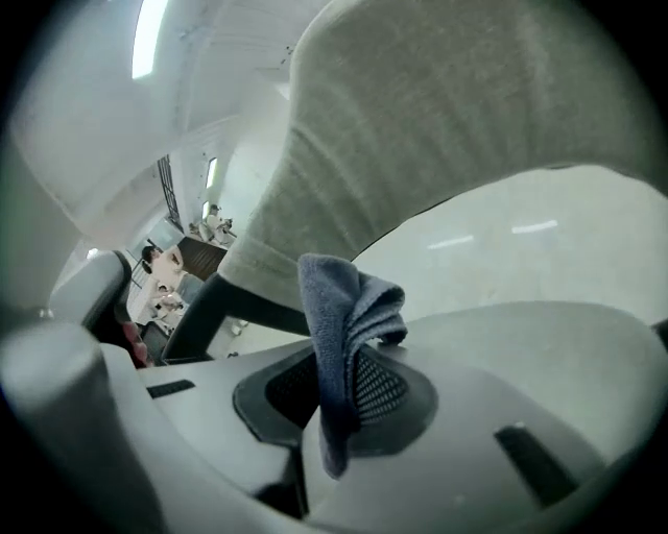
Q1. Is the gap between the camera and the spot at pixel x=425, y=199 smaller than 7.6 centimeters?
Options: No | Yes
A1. No

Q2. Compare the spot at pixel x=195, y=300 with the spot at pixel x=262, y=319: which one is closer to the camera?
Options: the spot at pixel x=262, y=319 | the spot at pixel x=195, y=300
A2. the spot at pixel x=195, y=300

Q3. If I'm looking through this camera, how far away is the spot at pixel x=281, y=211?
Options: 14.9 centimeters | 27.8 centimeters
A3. 14.9 centimeters

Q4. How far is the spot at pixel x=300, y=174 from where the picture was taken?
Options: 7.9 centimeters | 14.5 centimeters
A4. 14.5 centimeters

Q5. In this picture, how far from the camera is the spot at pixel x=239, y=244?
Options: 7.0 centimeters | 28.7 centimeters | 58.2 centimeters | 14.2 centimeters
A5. 14.2 centimeters

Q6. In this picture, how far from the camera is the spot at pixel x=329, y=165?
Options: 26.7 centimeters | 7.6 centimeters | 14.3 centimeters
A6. 14.3 centimeters

